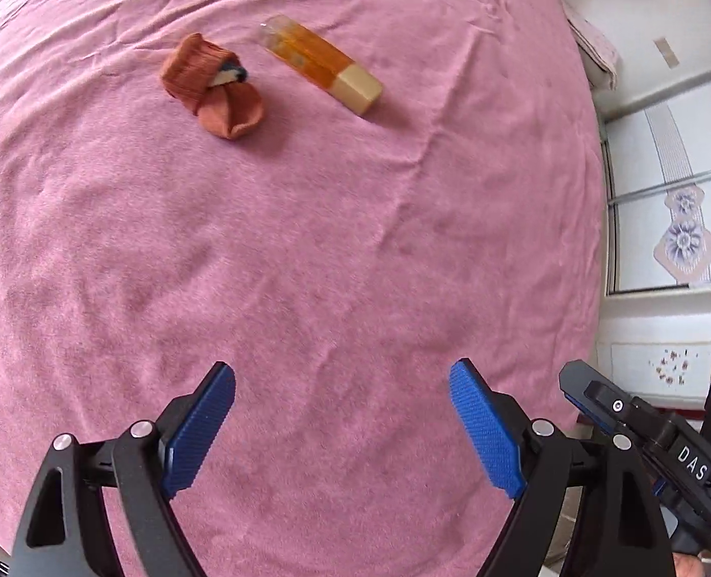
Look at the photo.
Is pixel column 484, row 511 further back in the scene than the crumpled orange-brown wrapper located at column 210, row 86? Yes
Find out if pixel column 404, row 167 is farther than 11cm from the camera Yes
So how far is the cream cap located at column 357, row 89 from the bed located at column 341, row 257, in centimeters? 13.3cm
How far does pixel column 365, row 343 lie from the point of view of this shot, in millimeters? 214mm
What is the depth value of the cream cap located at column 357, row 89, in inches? 8.2in
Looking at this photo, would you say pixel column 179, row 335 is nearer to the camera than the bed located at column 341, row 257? Yes
